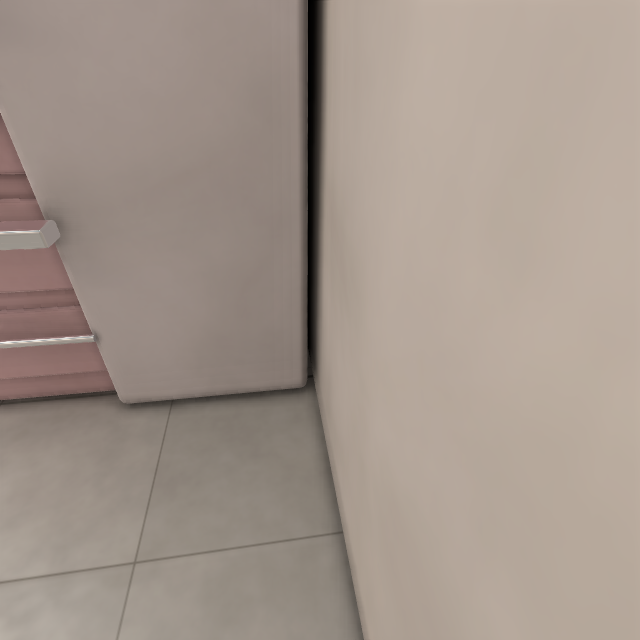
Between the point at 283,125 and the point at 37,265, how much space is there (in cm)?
52.8

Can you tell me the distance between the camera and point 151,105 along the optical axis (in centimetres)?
54.8

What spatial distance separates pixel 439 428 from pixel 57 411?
37.19 inches

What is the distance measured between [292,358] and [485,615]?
0.69 metres

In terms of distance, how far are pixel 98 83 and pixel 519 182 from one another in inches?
24.04

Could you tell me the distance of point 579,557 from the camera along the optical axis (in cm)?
13.2

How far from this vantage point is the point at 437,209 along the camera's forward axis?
0.22m

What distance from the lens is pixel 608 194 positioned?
0.11m

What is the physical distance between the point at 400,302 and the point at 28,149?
0.62 m

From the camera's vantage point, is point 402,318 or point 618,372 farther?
point 402,318

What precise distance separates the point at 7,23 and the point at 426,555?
761 mm

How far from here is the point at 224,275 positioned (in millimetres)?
722

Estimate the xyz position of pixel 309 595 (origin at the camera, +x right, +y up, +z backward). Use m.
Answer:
(-0.016, -0.431, -0.579)

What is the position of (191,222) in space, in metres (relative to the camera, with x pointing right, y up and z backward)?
(-0.227, 0.172, -0.654)

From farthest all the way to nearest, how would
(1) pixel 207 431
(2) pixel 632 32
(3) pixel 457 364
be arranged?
(1) pixel 207 431, (3) pixel 457 364, (2) pixel 632 32

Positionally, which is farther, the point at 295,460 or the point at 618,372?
the point at 295,460

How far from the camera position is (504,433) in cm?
17.1

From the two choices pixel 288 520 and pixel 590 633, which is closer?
pixel 590 633

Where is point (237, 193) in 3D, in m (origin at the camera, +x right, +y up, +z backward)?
(-0.142, 0.218, -0.637)

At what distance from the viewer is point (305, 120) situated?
1.955 feet

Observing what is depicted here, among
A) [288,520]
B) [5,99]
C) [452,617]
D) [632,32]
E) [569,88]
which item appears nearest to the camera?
[632,32]

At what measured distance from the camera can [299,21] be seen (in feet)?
1.70

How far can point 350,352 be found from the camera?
19.46 inches
